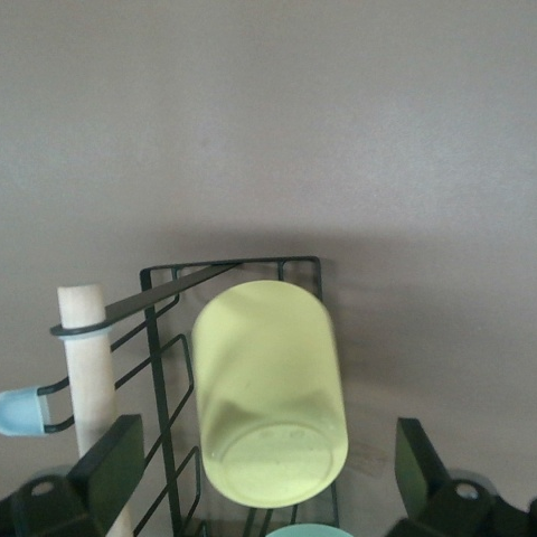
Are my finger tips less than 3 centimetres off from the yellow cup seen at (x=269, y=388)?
yep
